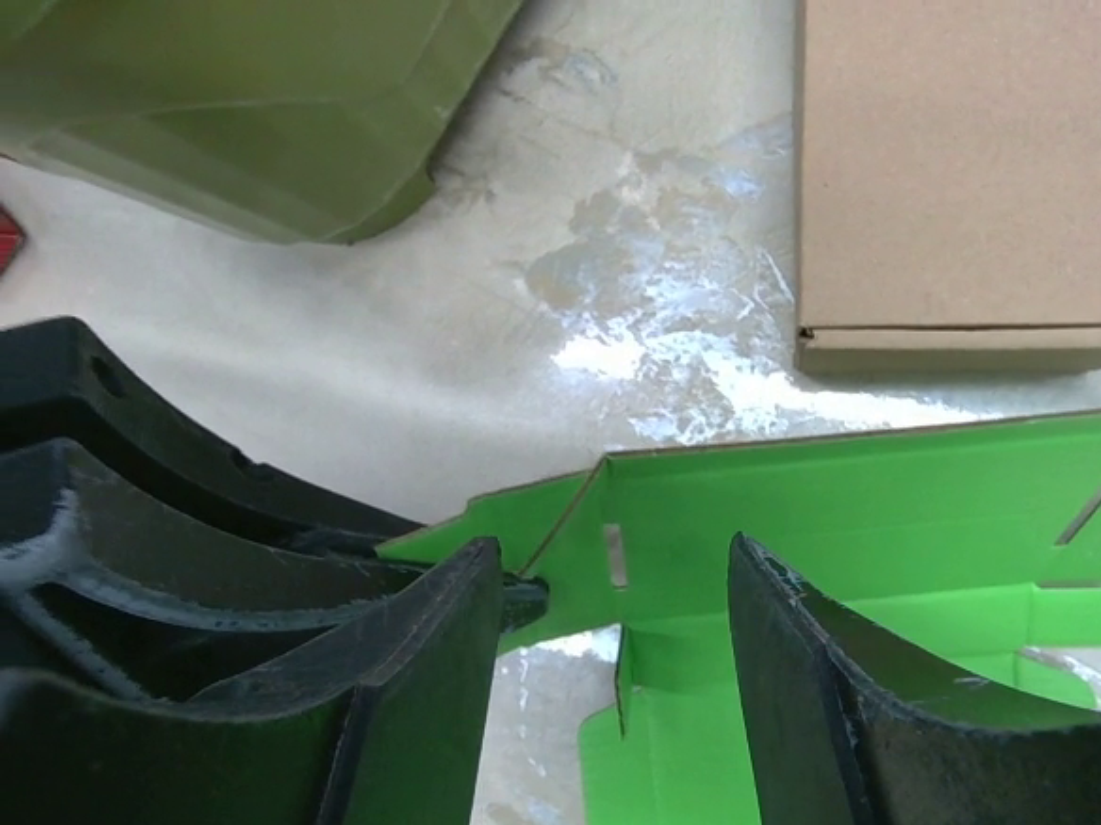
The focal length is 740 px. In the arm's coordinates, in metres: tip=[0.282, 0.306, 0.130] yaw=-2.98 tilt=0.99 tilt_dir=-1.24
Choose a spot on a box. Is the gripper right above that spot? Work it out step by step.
Box: at (983, 211)
Going straight down, the gripper lands at: (647, 549)
Offset right in the image ≈ 0.085 m
Offset up in the image ≈ 0.087 m
Image right, in the arm's axes = (cos(yaw), sin(yaw)) = (cos(-2.98), sin(-2.98)) = (-0.987, -0.161)
Image up, in the arm's axes = (-sin(yaw), cos(yaw)) = (0.161, -0.987)
Move = offset right × image right + offset up × image up = 0.085 × (-0.987, -0.161) + 0.087 × (0.161, -0.987) = (-0.070, -0.100) m
Goal = tip + move = (0.282, 0.306) + (-0.070, -0.100) = (0.212, 0.206) m
Length of the move = √((-0.070)² + (-0.100)²) = 0.122 m
Lined up (within 0.02 m)? 0.122 ≥ 0.02, so no
